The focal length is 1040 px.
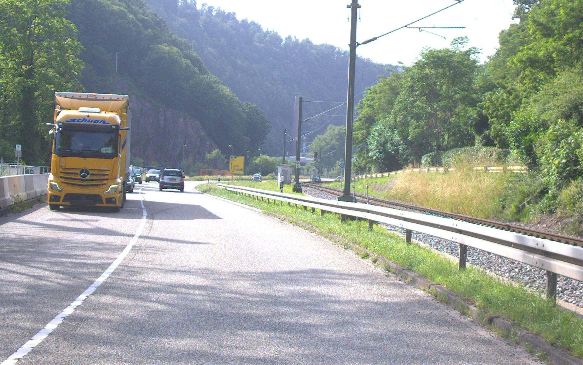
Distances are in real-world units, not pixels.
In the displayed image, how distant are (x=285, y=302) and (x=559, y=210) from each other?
21582 mm

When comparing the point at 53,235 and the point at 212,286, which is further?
the point at 53,235

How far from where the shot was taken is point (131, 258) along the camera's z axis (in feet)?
57.7

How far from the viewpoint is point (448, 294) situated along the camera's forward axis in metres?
12.5

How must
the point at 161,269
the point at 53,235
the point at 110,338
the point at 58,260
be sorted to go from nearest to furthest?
1. the point at 110,338
2. the point at 161,269
3. the point at 58,260
4. the point at 53,235

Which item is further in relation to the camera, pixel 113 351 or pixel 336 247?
pixel 336 247

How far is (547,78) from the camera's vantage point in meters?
53.1

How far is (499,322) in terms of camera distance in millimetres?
10101

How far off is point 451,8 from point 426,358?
2760 centimetres

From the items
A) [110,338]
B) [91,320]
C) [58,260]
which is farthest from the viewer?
[58,260]

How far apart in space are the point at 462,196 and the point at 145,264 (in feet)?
103

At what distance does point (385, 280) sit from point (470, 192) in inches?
1113

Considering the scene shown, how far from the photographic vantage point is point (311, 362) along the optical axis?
8397 millimetres

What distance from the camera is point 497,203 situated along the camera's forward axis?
128 feet

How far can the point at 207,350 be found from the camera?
28.9ft

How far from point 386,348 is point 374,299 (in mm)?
3465

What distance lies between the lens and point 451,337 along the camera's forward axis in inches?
387

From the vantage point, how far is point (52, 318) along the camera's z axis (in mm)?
10671

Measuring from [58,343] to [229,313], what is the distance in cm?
239

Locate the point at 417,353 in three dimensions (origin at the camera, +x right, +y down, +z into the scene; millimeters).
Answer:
(1098, 1484, 8918)

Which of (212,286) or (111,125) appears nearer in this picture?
(212,286)

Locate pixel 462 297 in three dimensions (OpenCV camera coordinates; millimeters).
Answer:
(1991, 1353, 11946)

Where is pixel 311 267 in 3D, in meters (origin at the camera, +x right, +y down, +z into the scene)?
(0.35, 1.41, 16.66)
